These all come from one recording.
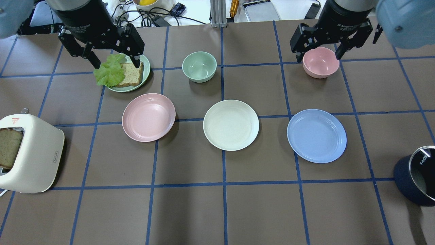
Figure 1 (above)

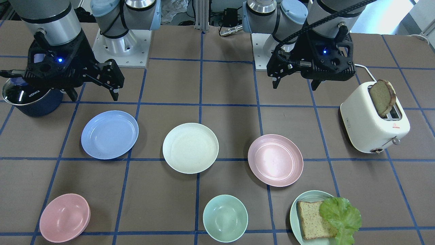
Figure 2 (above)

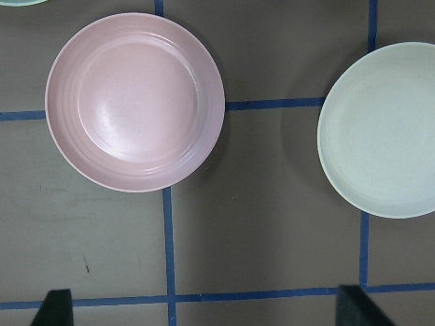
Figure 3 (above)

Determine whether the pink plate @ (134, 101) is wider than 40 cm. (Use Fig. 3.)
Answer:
No
